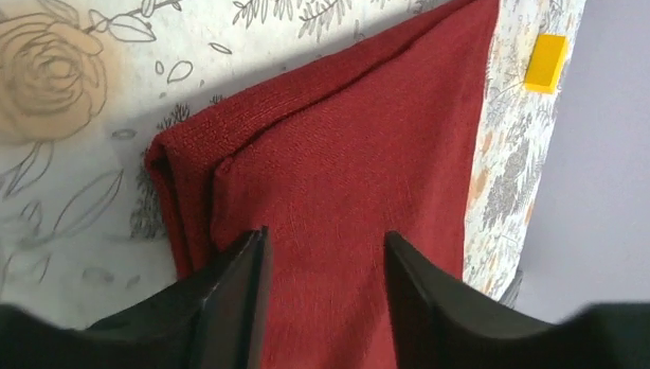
How far away does the yellow block at (545, 63) sit from the point where this was shot?
Answer: ~42.7 cm.
How far away does the spot at (19, 229) sit from the point where this was shot?
Answer: ~9.8 cm.
How far away does the spot at (609, 45) sit from the point where this was shot?
Answer: ~64.7 cm.
